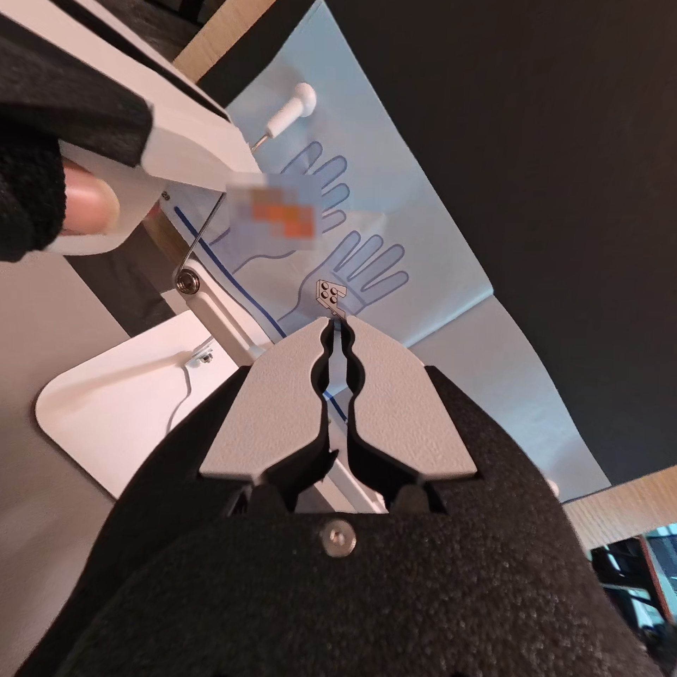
- What distance is the booklet at (421,219) from the camera at? [centimeters]
- 12 cm
- Based on this photo, what's the distance between the booklet at (421,219) and pixel (181,276)? [centimeters]
- 11 cm
- What's the z-distance of pixel (424,256) from the camera? [centimeters]
- 13 cm
- How far from the camera would you say pixel (234,107) is? [centimeters]
- 12 cm
- In this picture, how far from the camera is pixel (181,276)? [centimeters]
- 13 cm
- Find the distance between pixel (30,96) and the camera. [centimeters]
- 5 cm
